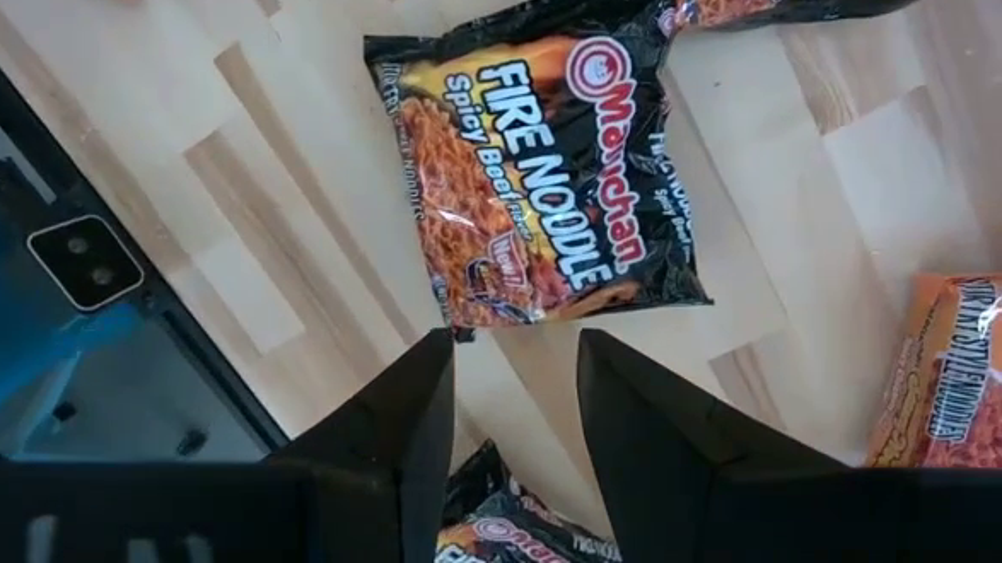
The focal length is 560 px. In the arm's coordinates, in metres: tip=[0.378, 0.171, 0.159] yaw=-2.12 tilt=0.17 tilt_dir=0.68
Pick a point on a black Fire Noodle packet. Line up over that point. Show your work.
Black Fire Noodle packet: at (545, 179)
Spot straight below the gripper: (541, 215)
Gap right in the image ≈ 0.001 m
Gap up in the image ≈ 0.015 m
Image right, in the arm's axes = (cos(yaw), sin(yaw)) = (cos(-2.12), sin(-2.12)) = (-0.522, -0.853)
Image up, in the arm's axes = (-sin(yaw), cos(yaw)) = (0.853, -0.522)
Move = gap right · image right + gap up · image up = 0.001 · (-0.522, -0.853) + 0.015 · (0.853, -0.522) = (0.012, -0.009) m
New position = tip + move = (0.378, 0.171) + (0.012, -0.009) = (0.390, 0.162) m
Length of the move = √(0.012² + (-0.009)²) = 0.015 m
Lined up already (within 0.02 m)? 0.015 < 0.02, so yes
